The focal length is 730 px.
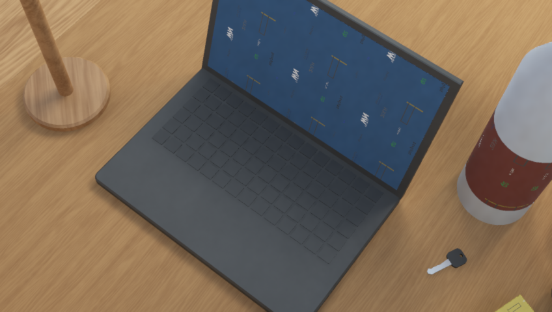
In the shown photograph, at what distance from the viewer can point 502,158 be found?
0.75 metres

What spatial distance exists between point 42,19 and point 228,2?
0.21 meters

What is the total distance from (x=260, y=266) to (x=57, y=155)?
286mm

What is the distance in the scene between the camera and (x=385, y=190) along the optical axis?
86.1 centimetres

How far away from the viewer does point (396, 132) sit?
31.63 inches

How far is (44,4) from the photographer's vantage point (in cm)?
187.3

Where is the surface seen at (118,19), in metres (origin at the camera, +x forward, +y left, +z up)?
(0.987, 0.213, 0.185)

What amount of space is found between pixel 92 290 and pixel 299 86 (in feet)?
1.07

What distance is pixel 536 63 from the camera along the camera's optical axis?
0.66m

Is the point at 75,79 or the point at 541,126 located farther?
the point at 75,79

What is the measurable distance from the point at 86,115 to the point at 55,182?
0.09 metres

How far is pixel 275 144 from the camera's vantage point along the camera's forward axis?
0.89 meters

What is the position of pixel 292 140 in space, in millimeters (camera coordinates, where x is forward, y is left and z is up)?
(889, -20, 19)

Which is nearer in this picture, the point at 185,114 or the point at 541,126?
the point at 541,126

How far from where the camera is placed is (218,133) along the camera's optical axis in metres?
0.89

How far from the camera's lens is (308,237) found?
2.722 ft

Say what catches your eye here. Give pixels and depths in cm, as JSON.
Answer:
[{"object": "key", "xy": [450, 260], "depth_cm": 83.0}, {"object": "laptop", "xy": [284, 147], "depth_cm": 88.4}]
